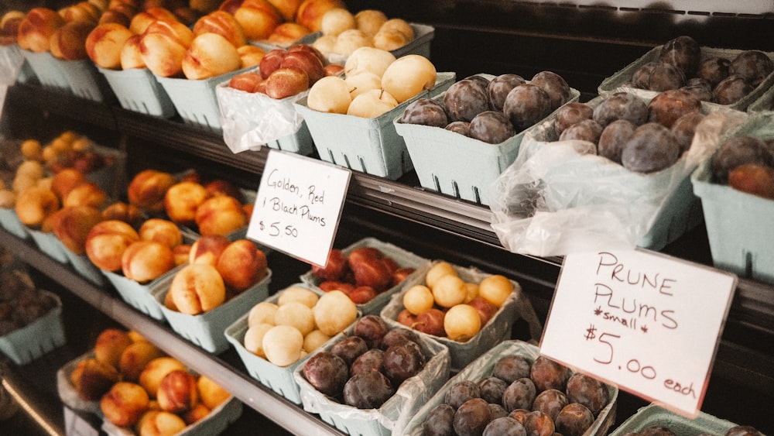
Width-wise, the white price card at x=641, y=323 comes in at 14 centimetres.
For the prune plum at x=650, y=149, the width is 5 centimetres.
A gripper closing on the green cardboard berry basket at x=458, y=158 needs an opening of about 11 centimetres.
The nearer to the camera, of the green cardboard berry basket at x=458, y=158 and the prune plum at x=650, y=149, is the prune plum.
Measured end to end, the green cardboard berry basket at x=458, y=158 is approximately 16 centimetres.
The scene depth at the white price card at x=641, y=323 is 67 centimetres.
